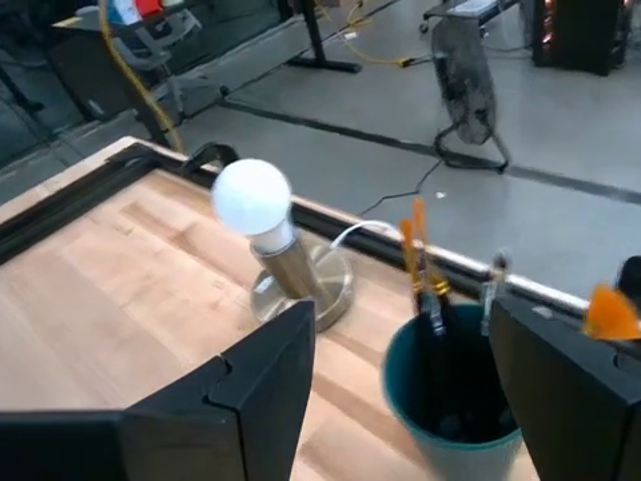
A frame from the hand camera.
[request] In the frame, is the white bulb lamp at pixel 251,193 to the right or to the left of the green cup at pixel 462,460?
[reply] left
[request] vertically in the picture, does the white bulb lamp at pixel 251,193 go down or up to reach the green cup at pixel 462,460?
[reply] down
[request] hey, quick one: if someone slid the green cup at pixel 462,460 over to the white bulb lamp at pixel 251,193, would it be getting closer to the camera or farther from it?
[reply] farther
